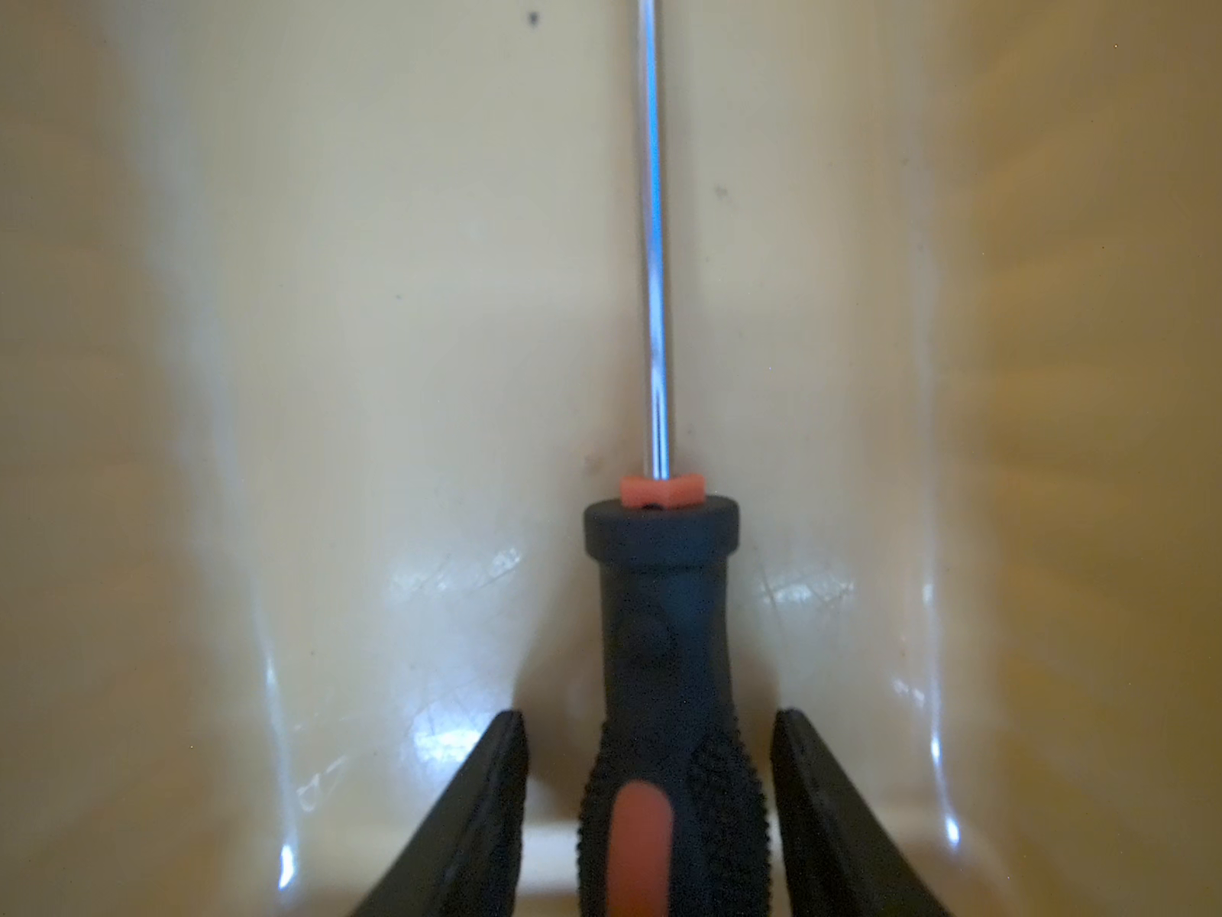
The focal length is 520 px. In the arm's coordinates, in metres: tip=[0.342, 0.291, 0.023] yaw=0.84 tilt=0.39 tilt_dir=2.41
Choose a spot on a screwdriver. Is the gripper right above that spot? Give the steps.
Screwdriver: at (675, 829)
Going straight down, the gripper lands at: (659, 740)
Error right in the picture ~ 0.002 m
Error up in the picture ~ -0.002 m
Picture right, in the arm's axes = (cos(yaw), sin(yaw)) = (cos(0.84), sin(0.84)) = (0.667, 0.745)
Picture up, in the arm's axes = (-sin(yaw), cos(yaw)) = (-0.745, 0.667)
Move = error right * picture right + error up * picture up = 0.002 * (0.667, 0.745) + (-0.002) * (-0.745, 0.667) = (0.003, 0.000) m
Target = tip + move = (0.342, 0.291) + (0.003, 0.000) = (0.345, 0.291) m
Distance to move = sqrt(0.003**2 + 0.000**2) = 0.003 m
Lined up (within 0.02 m)? 0.003 < 0.02, so yes
